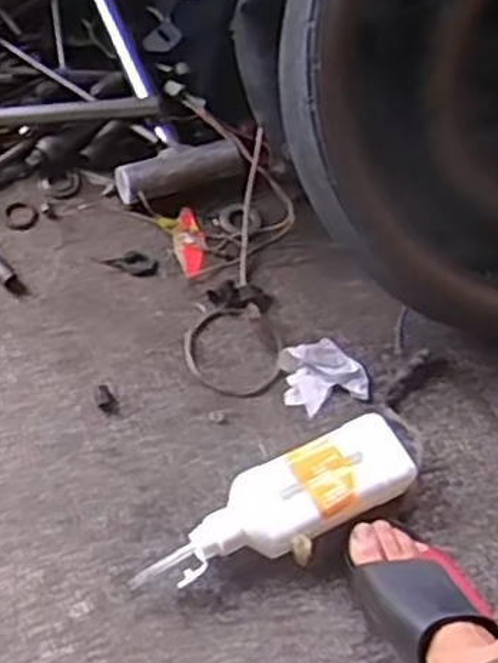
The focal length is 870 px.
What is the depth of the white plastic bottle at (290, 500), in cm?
78.9
